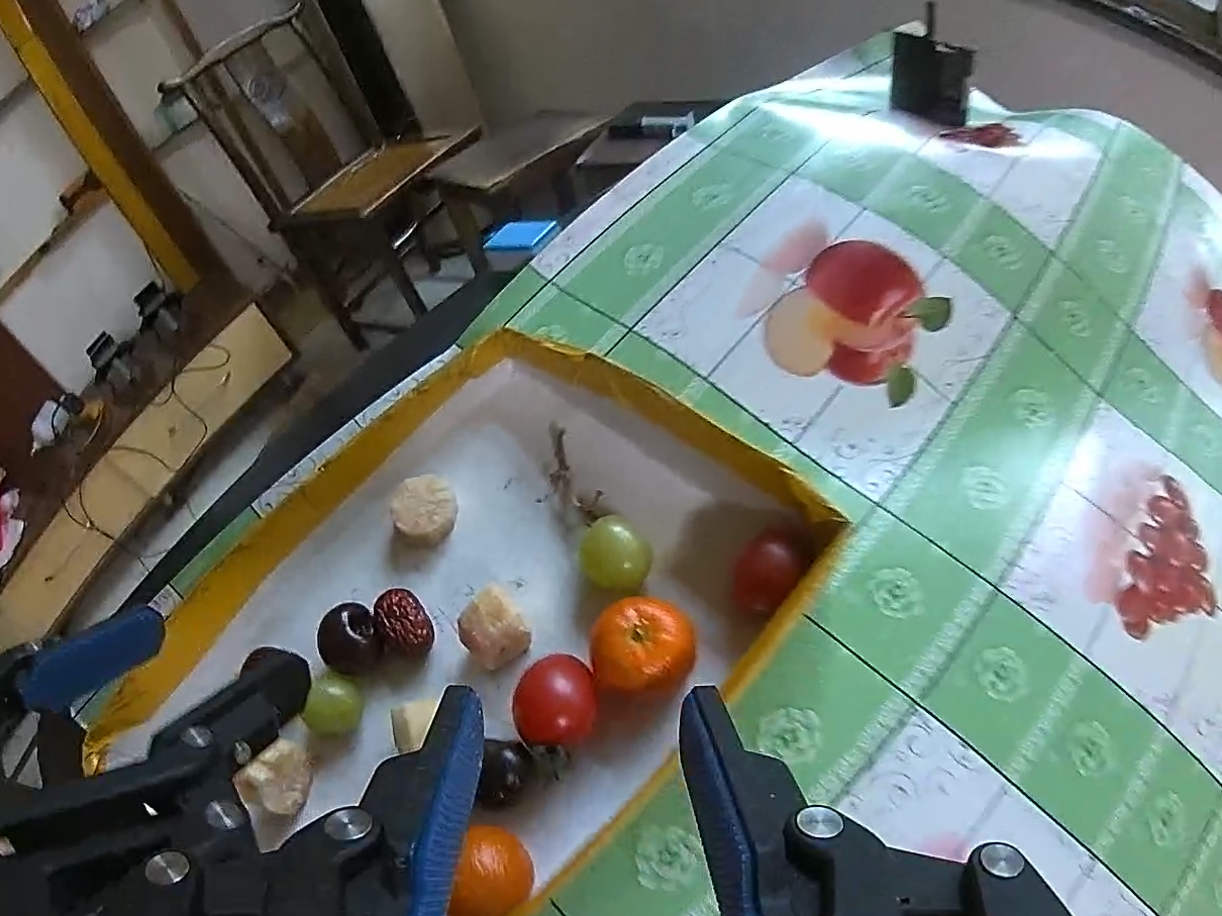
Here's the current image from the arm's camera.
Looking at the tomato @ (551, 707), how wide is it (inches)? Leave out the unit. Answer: 1.1
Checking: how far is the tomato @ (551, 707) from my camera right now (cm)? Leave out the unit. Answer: 19.4
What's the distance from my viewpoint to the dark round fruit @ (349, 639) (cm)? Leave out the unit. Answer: 22.9
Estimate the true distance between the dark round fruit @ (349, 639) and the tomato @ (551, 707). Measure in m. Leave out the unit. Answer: 0.088
